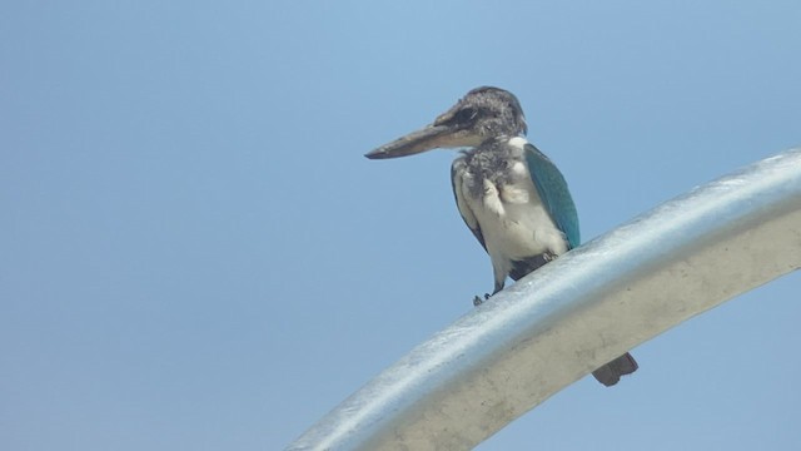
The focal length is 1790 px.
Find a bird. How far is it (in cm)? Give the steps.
Pixel: (505, 189)
Edge pixels: (452, 107), (622, 375)
Apparent size = sqrt((622 - 452)^2 + (375 - 107)^2) = 317 px
Real size: about 22.0 cm
Distance = focal length * real size / apparent size = 1790 * 22.0 / 317 = 124.2 cm
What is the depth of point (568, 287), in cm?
69.3
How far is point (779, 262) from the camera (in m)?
0.68
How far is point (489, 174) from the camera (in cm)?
123.7
